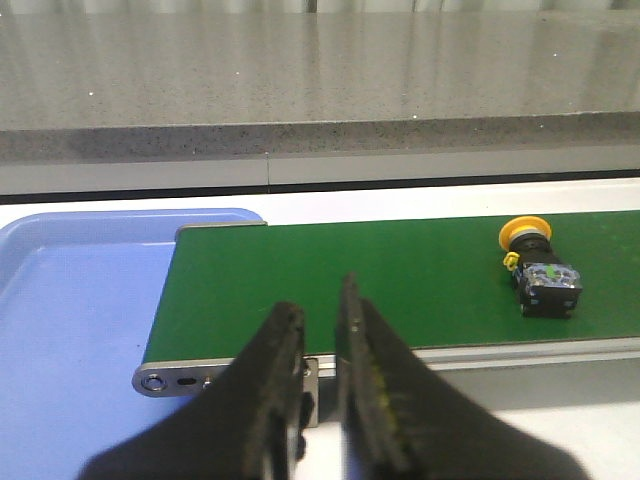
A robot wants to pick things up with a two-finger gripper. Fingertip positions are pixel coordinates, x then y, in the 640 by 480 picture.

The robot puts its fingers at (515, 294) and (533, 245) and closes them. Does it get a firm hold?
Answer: No

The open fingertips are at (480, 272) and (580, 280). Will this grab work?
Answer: Yes

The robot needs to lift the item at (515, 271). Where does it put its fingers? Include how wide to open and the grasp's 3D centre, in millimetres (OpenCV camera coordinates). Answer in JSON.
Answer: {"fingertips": [[487, 249], [559, 251]], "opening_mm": 57, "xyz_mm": [162, 26, 396]}

